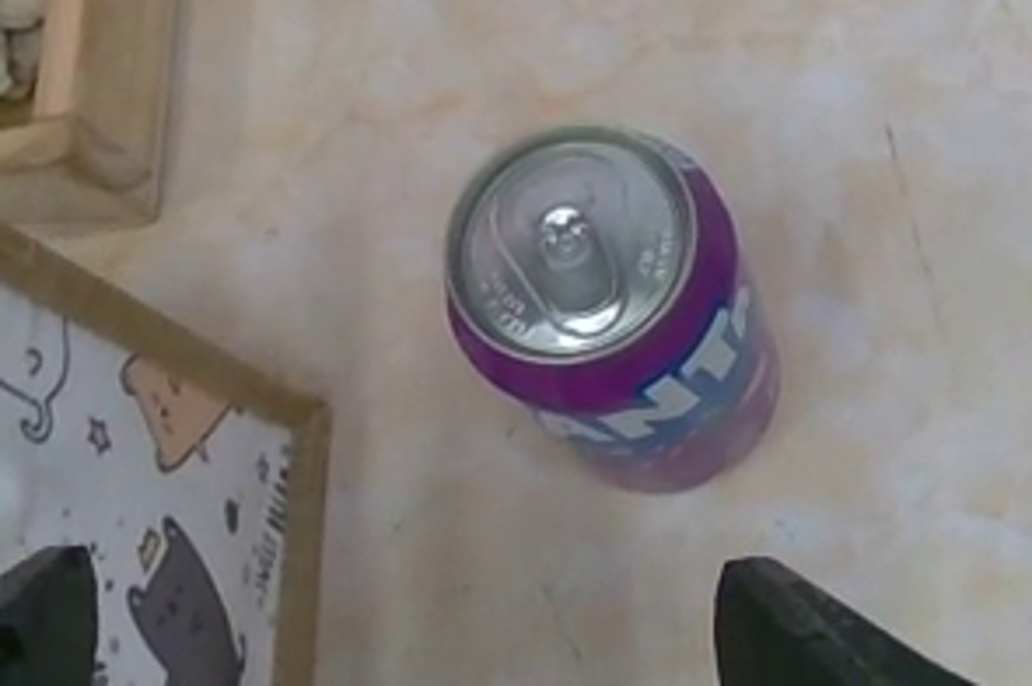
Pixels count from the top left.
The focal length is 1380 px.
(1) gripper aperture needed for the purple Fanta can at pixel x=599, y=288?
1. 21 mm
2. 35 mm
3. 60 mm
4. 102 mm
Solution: 3. 60 mm
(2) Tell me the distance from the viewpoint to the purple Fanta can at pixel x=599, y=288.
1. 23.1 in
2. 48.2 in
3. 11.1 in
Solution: 3. 11.1 in
